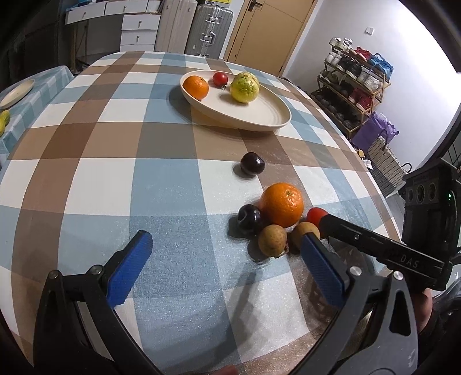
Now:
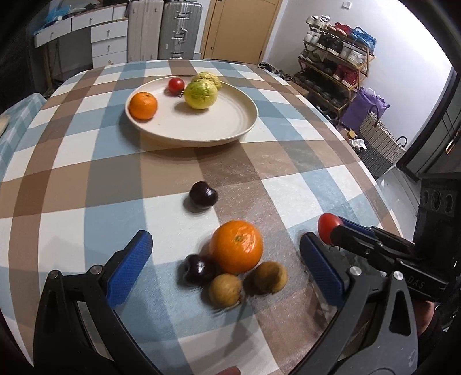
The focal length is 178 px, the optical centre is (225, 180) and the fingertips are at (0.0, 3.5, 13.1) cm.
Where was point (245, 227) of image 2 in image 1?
[292, 186]
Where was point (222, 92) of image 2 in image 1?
[259, 92]
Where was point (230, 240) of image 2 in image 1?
[282, 193]
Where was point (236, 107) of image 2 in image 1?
[269, 107]
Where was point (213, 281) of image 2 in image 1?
[264, 229]
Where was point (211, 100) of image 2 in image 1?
[253, 96]
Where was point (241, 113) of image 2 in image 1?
[274, 112]
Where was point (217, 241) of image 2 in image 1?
[270, 195]
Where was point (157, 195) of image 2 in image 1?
[210, 159]
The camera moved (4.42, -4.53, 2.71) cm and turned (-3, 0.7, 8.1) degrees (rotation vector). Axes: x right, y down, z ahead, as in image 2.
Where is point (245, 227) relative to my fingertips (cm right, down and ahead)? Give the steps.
Same point in image 1: (292, 186)
Lens distortion: small
With the camera's turn undone = (292, 186) rotated by (3, -0.7, -8.1) degrees = (289, 167)
Shift in y = 167 - 227 = -60 px
Pixels from centre = 167 - 180 = -13 px
Depth = (focal length · move down - pixels from centre · move ahead) / shift = (178 · (-4.53) - (-13) · 2.71) / (-60) = (-806.34 - (-35.23)) / (-60) = -771.11 / (-60) = 12.9 cm
Right of the camera = (x - centre x) · depth / focal length = (245 - 225) · 12.9 / 178 = 1.4 cm
Down from the camera = (y - centre y) · depth / focal length = (227 - 180) · 12.9 / 178 = 3.4 cm
Offset = (right, down, depth) - fingertips = (1.4, 3.4, 12.9) - (0.0, 3.5, 13.1) = (1.4, -0.1, -0.2) cm
Would closing now pinch that exact spot? yes
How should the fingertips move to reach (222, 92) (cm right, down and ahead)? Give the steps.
Same point in image 1: (259, 92)
Lens distortion: too large to triangulate
Estimated depth ≈ 30.4 cm
Right of the camera ≈ -0.7 cm
Down from the camera ≈ -16.5 cm
Offset = (right, down, depth) - fingertips = (-0.7, -16.5, 30.4) - (0.0, 3.5, 13.1) = (-0.7, -20.0, 17.3) cm
Would closing now pinch that exact spot? no
